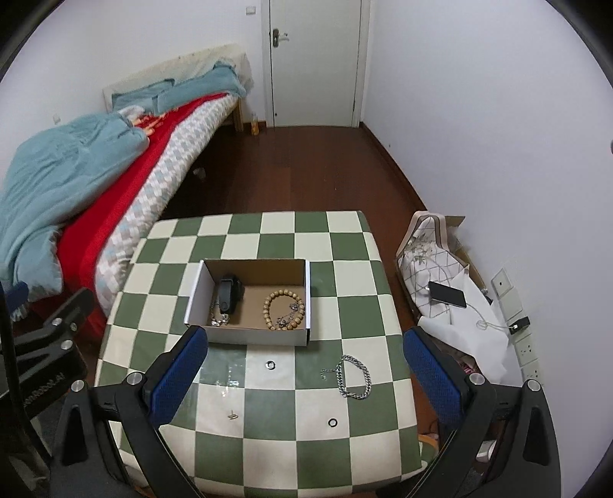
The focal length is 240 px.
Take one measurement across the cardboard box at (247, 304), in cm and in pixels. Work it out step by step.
True size ≈ 13.7 cm
Opposite edges: (246, 344), (249, 259)
Size in the image = √((249 − 246)² + (344 − 259)²) = 85 px
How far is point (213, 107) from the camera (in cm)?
119.6
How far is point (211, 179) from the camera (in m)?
1.47
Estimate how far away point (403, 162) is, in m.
1.41
